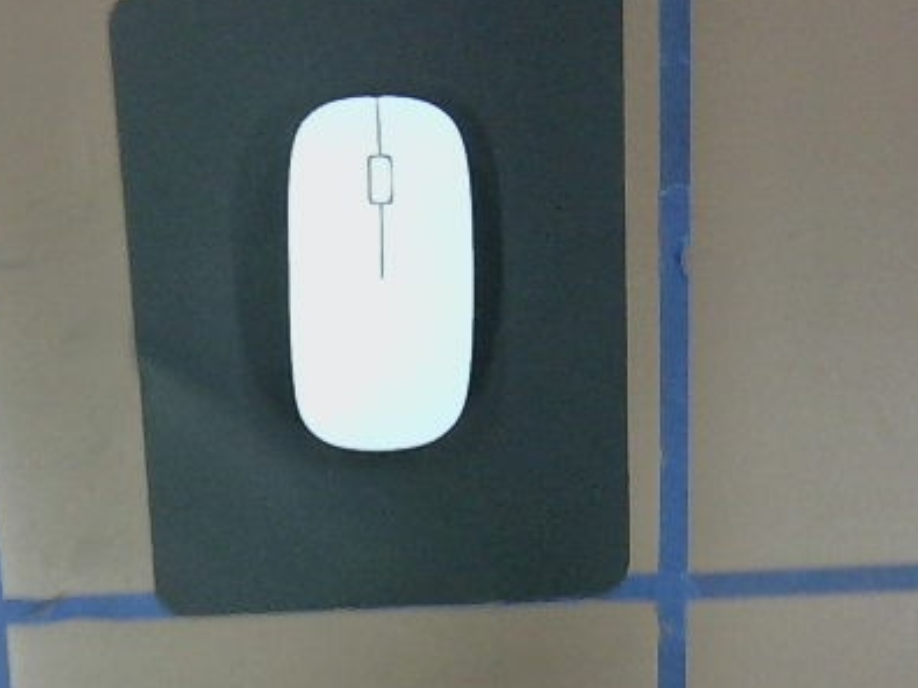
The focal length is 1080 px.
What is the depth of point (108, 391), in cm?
36.5
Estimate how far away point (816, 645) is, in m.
0.38
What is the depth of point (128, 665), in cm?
38.0
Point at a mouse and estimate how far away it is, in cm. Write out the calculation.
Position in the image: (379, 166)
Edge pixels: (381, 96), (381, 452)
Apparent size = 452 - 96 = 356 px
True size ≈ 11.2 cm
Distance from the camera = focal length · true size / apparent size = 1080 · 11.2 / 356 = 34.0 cm
